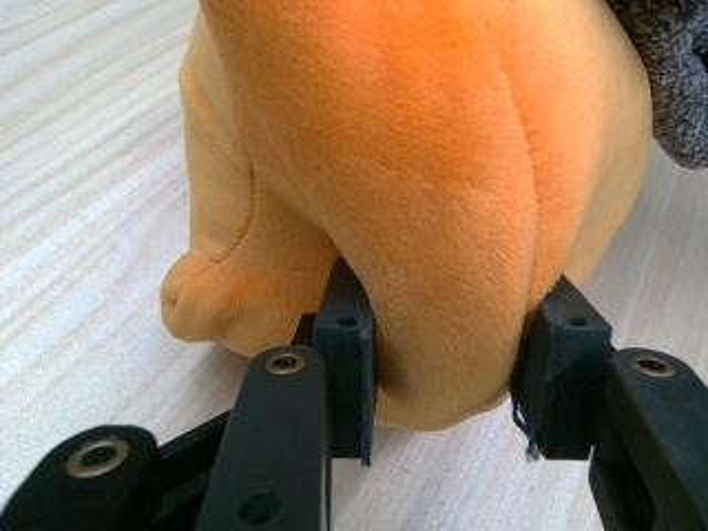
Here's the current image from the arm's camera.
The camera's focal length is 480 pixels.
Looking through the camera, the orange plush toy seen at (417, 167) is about 6.9 cm away.
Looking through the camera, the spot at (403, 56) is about 6.4 cm away.
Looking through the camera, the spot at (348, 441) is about 8.0 cm away.
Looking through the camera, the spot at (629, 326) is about 17.7 cm away.
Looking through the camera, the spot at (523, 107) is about 6.8 cm away.
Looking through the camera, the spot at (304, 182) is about 7.6 cm away.
